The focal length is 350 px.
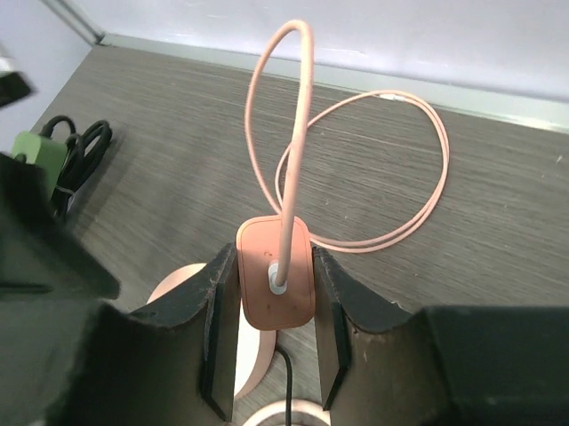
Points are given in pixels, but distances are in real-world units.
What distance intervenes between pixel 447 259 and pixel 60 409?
233mm

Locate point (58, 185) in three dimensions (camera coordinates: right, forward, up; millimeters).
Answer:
(-253, 384, 30)

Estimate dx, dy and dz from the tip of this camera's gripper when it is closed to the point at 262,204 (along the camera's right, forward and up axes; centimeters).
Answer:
(-1.8, 15.7, 2.5)

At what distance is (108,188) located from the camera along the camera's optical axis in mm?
406

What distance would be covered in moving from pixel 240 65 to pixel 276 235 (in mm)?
331

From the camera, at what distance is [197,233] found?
32.4 centimetres

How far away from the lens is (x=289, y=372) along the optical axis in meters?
0.238

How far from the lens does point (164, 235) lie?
1.116 ft

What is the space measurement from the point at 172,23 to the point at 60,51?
0.905 feet

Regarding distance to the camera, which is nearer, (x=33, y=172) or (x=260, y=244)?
(x=260, y=244)

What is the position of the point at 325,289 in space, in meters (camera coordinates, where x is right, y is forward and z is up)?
(0.012, 0.104, -0.023)

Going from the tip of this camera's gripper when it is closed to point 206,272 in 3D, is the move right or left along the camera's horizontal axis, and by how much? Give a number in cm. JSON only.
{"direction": "left", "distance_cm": 2.2}

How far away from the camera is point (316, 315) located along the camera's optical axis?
135 millimetres

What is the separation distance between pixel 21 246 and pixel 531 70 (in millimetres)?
336

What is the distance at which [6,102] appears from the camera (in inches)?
8.81

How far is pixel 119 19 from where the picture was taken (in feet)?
1.729

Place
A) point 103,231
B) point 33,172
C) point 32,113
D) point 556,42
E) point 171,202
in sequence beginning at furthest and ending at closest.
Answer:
point 32,113 → point 103,231 → point 171,202 → point 33,172 → point 556,42

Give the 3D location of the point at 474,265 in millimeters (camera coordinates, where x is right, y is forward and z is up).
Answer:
(120, 220, -34)

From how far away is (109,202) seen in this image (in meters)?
0.394

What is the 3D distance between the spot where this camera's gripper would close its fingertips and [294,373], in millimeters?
130

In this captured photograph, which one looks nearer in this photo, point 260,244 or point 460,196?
point 260,244

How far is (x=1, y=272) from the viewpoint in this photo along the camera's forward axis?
17.0 centimetres

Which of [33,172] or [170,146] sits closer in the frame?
[33,172]

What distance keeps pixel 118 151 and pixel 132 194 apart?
0.079 metres

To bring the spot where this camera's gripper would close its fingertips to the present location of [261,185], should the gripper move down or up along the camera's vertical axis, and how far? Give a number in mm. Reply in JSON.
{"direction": "up", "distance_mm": 43}

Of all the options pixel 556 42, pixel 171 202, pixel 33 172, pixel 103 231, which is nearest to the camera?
pixel 556 42

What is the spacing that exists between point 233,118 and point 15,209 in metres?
0.207
